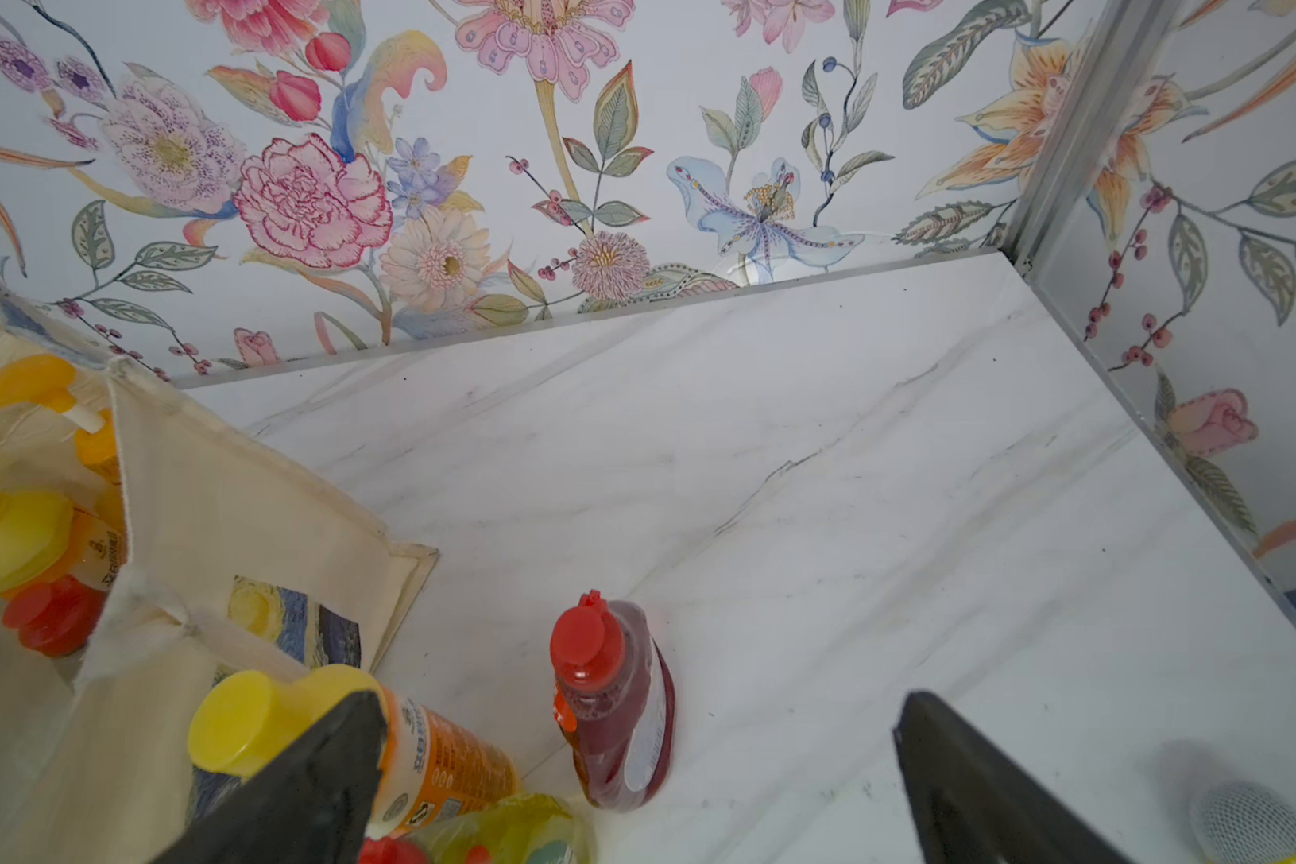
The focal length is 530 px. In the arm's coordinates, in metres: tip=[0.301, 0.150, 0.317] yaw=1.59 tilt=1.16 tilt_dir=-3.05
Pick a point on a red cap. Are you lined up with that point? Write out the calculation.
Red cap: at (52, 614)
Going straight down, the gripper lands at: (715, 846)
Gap right in the picture ≈ -0.299 m
Gap up in the picture ≈ 0.072 m
Picture right, in the arm's axes = (cos(yaw), sin(yaw)) = (cos(1.59), sin(1.59)) = (-0.019, 1.000)
Picture up, in the arm's axes = (-sin(yaw), cos(yaw)) = (-1.000, -0.019)
Move = gap right * picture right + gap up * picture up = -0.299 * (-0.019, 1.000) + 0.072 * (-1.000, -0.019) = (-0.066, -0.300) m
New position = tip + move = (0.301, 0.150) + (-0.066, -0.300) = (0.235, -0.150) m
Distance to move = sqrt((-0.066)^2 + (-0.300)^2) = 0.307 m
Lined up (within 0.02 m)? 0.307 >= 0.02, so no
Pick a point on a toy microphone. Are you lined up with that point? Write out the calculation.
Toy microphone: at (1270, 849)
Going straight down, the gripper lands at: (715, 846)
Gap right in the picture ≈ 0.269 m
Gap up in the picture ≈ -0.003 m
Picture right, in the arm's axes = (cos(yaw), sin(yaw)) = (cos(1.59), sin(1.59)) = (-0.019, 1.000)
Picture up, in the arm's axes = (-sin(yaw), cos(yaw)) = (-1.000, -0.019)
Move = gap right * picture right + gap up * picture up = 0.269 * (-0.019, 1.000) + (-0.003) * (-1.000, -0.019) = (-0.002, 0.269) m
New position = tip + move = (0.301, 0.150) + (-0.002, 0.269) = (0.299, 0.419) m
Distance to move = sqrt((-0.002)^2 + 0.269^2) = 0.269 m
Lined up (within 0.02 m)? 0.269 >= 0.02, so no
